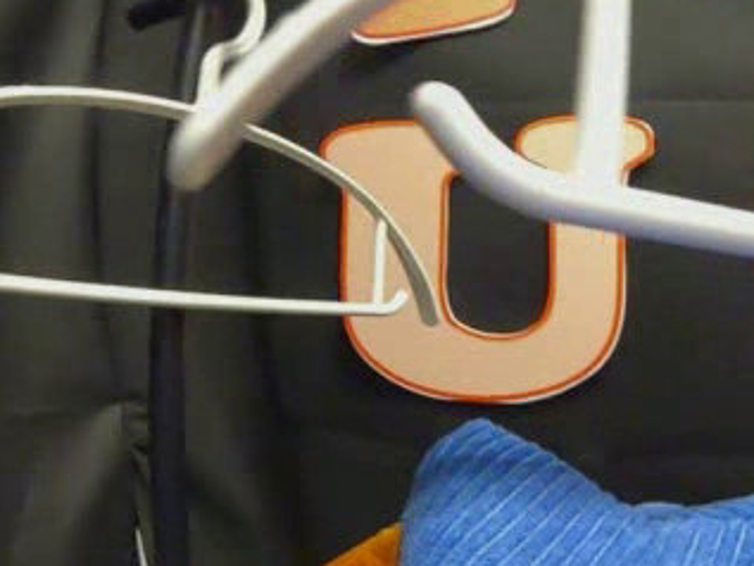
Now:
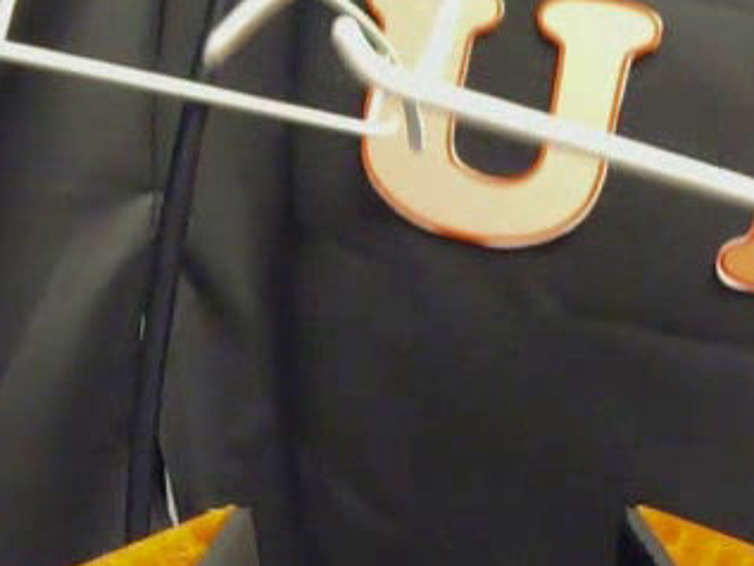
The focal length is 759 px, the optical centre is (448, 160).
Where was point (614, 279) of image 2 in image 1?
[655, 410]
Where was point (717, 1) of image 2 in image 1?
[700, 95]
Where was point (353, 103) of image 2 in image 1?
[325, 267]
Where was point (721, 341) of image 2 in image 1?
out of view
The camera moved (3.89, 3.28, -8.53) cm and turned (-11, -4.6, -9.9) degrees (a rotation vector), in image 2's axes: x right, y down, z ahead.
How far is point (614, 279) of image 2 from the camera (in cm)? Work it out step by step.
Same point in image 1: (655, 410)
Lens distortion: too large to triangulate
Estimated depth ≈ 78.5 cm
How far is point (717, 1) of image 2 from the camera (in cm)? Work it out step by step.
Same point in image 1: (700, 95)
Lens distortion: too large to triangulate
Estimated depth ≈ 73.8 cm
